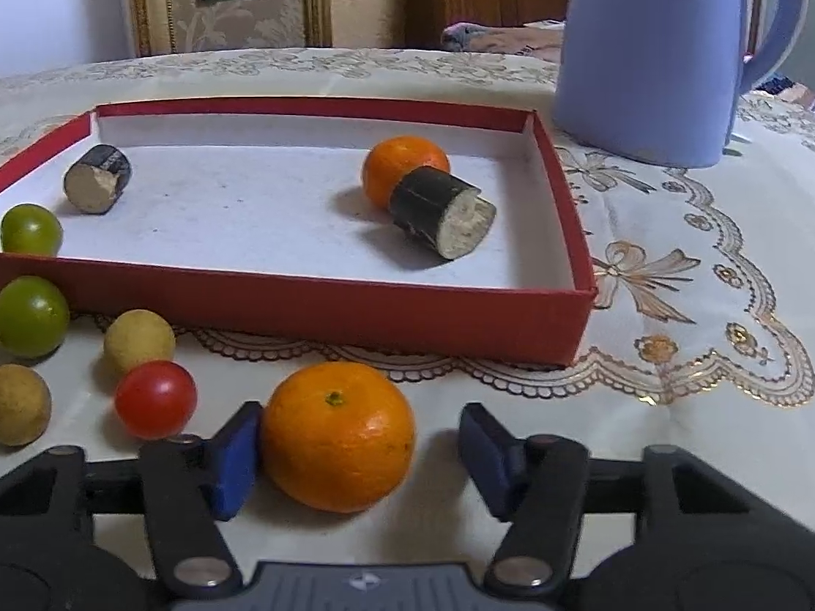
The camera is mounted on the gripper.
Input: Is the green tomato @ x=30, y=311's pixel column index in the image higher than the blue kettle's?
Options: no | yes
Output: no
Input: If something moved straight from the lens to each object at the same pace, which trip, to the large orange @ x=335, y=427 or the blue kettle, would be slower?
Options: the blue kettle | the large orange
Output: the blue kettle
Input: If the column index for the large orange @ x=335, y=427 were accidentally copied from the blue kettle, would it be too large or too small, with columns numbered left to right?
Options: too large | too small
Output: too large
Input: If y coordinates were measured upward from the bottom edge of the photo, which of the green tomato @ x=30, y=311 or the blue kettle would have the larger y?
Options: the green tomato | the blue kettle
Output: the blue kettle
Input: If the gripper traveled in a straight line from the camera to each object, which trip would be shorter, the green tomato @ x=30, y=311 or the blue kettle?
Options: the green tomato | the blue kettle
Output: the green tomato
